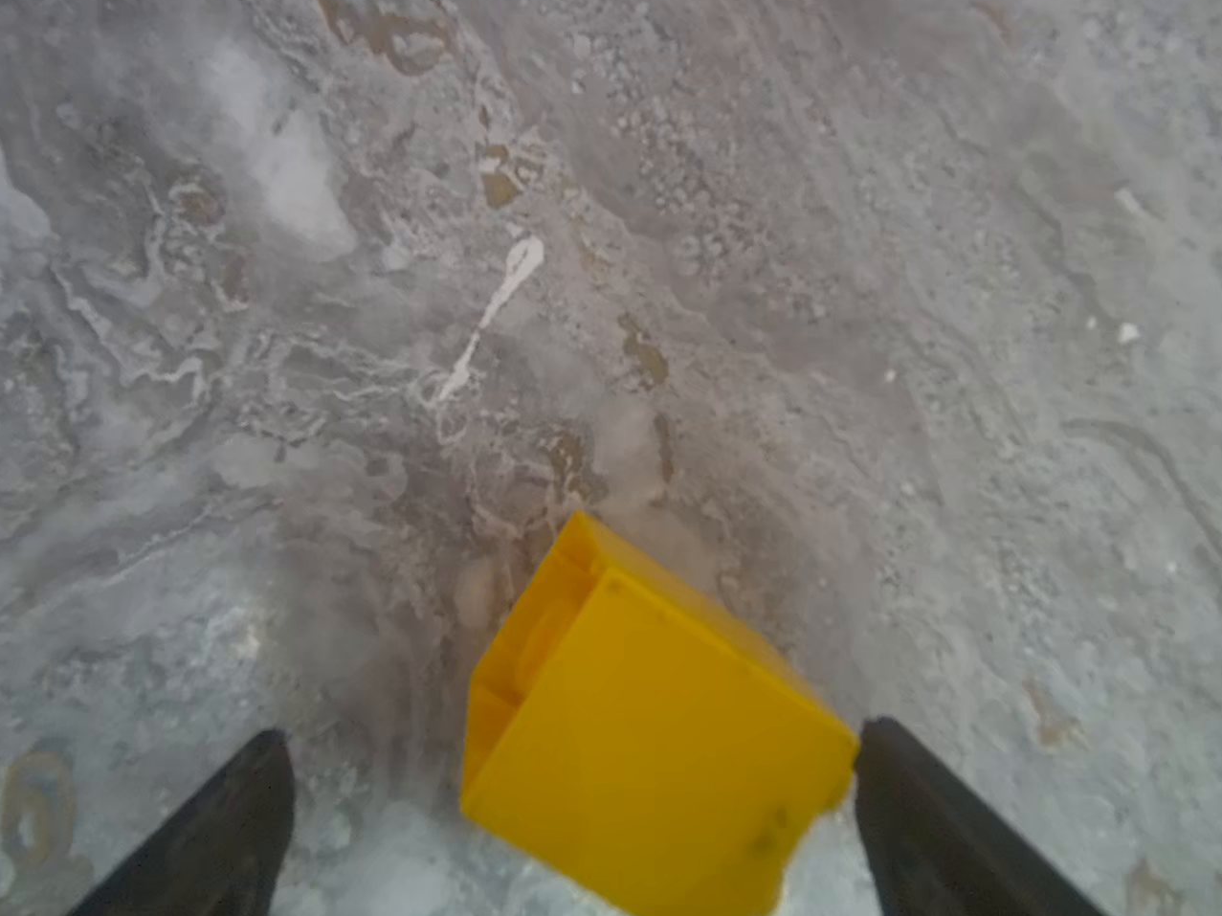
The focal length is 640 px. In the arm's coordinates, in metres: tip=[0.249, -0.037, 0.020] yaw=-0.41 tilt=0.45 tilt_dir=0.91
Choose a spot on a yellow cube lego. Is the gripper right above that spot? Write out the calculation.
Yellow cube lego: pixel (660, 761)
Going straight down, the gripper lands at: (569, 767)
Gap right in the image ≈ 0.008 m
Gap up in the image ≈ 0.011 m
Image right, in the arm's axes = (cos(yaw), sin(yaw)) = (cos(-0.41), sin(-0.41)) = (0.917, -0.399)
Image up, in the arm's axes = (-sin(yaw), cos(yaw)) = (0.399, 0.917)
Move = gap right × image right + gap up × image up = 0.008 × (0.917, -0.399) + 0.011 × (0.399, 0.917) = (0.012, 0.007) m
New position = tip + move = (0.249, -0.037) + (0.012, 0.007) = (0.261, -0.030) m
Length of the move = √(0.012² + 0.007²) = 0.014 m
Lined up (within 0.02 m)? 0.014 < 0.02, so yes
